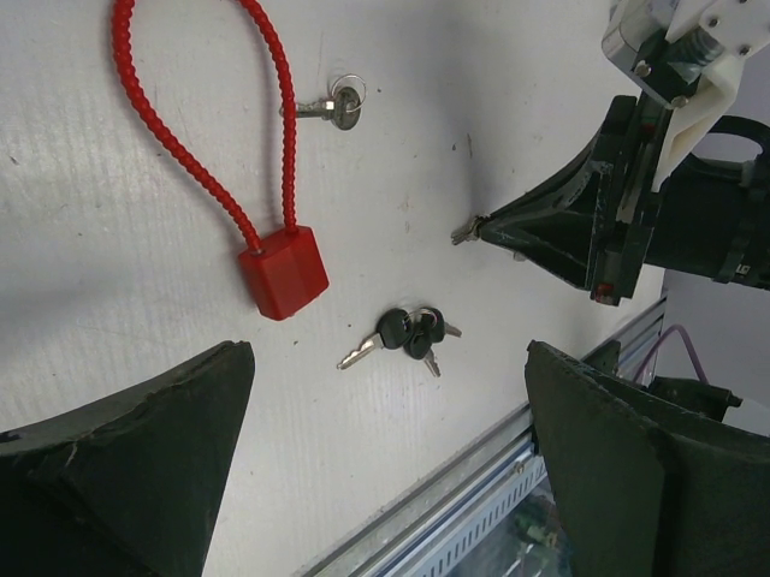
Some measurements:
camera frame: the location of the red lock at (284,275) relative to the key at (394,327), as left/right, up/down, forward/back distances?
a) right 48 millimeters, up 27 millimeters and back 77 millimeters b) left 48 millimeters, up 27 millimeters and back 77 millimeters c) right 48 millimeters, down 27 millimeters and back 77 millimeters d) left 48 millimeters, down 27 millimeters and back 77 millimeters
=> b
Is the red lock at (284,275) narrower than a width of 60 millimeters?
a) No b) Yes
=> b
